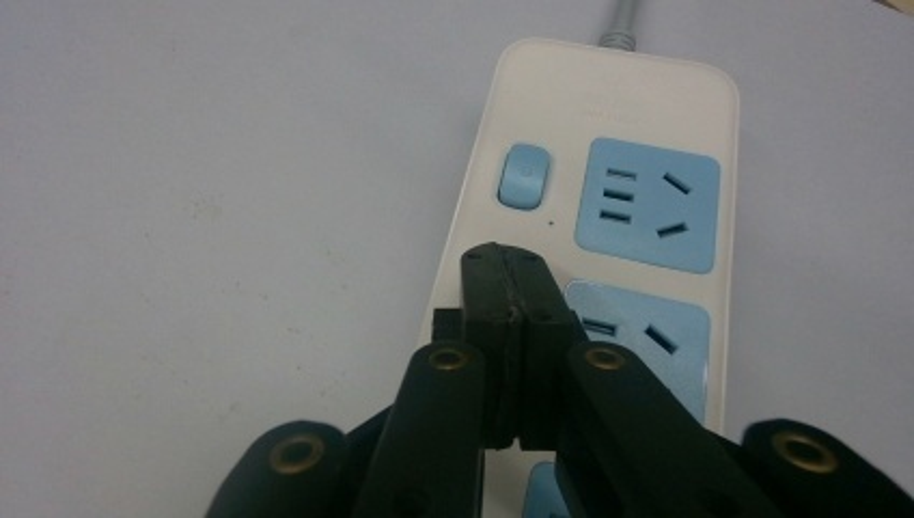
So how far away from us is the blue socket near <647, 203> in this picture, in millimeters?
119 mm

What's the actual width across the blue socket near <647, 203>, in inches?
1.3 in

